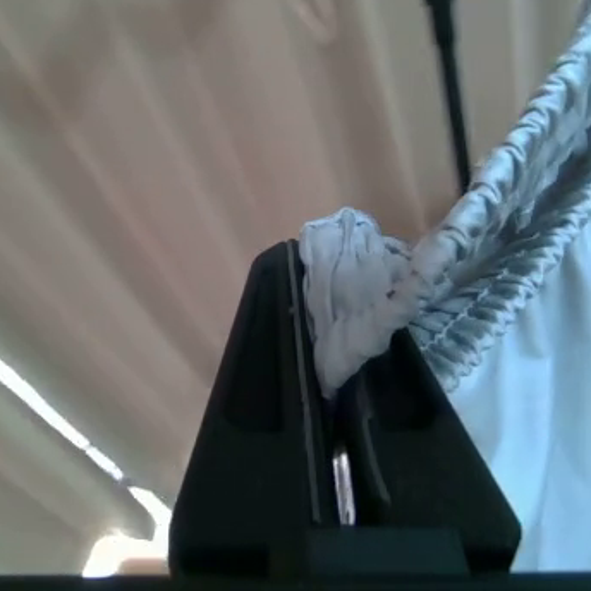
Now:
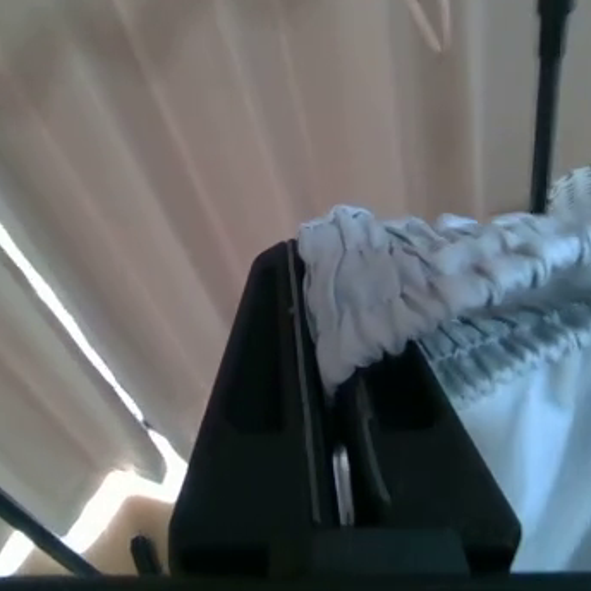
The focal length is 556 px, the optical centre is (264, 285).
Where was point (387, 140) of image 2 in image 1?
[313, 152]
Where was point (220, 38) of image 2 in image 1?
[129, 79]
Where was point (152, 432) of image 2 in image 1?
[133, 488]
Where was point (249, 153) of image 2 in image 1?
[180, 187]
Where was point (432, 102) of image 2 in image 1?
[348, 108]
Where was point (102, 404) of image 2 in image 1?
[76, 470]
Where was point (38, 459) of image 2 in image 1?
[19, 543]
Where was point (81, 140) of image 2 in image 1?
[5, 202]
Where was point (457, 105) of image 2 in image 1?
[373, 108]
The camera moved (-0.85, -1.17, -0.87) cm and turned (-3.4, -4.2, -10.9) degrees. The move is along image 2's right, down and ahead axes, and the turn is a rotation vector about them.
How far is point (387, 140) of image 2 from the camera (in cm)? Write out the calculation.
Match in image 1: (313, 152)
Lens distortion: small
With the camera's turn undone = (313, 152) rotated by (3.4, 4.2, 10.9) degrees = (384, 131)
Shift in y = 131 - 140 = -9 px, too small to triangulate
Estimated depth ≈ 91.2 cm
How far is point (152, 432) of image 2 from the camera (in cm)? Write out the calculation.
Match in image 1: (133, 488)
Lens distortion: small
With the camera's turn undone = (133, 488) rotated by (3.4, 4.2, 10.9) degrees = (146, 425)
Shift in y = 425 - 432 = -7 px, too small to triangulate
Estimated depth ≈ 103.4 cm
